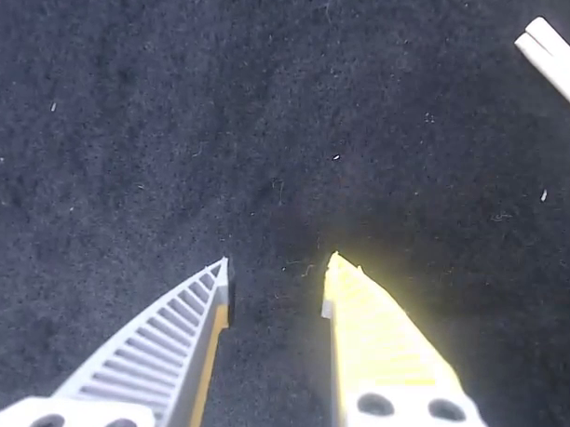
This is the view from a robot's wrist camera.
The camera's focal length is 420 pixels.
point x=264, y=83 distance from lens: 0.148 meters
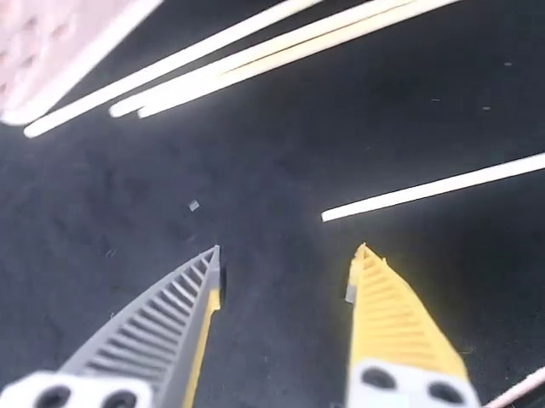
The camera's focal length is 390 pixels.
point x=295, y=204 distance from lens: 0.192 meters
